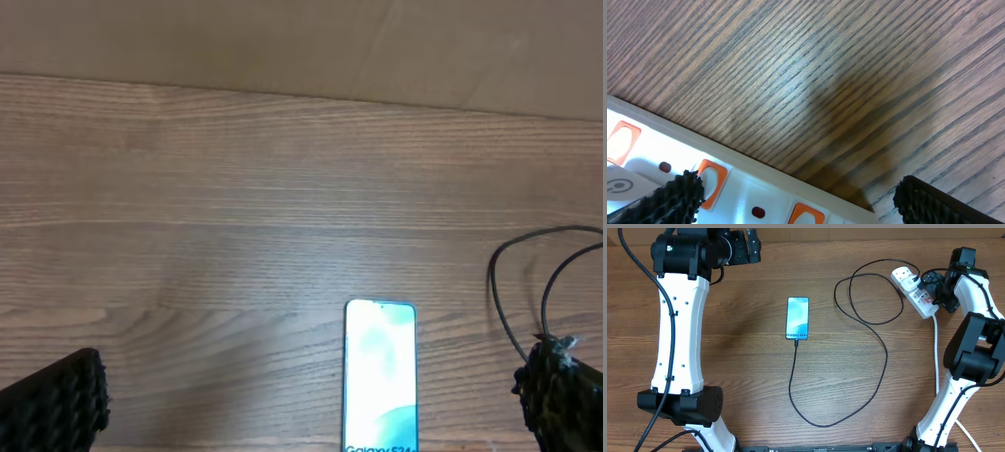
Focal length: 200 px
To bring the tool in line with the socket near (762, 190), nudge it left.
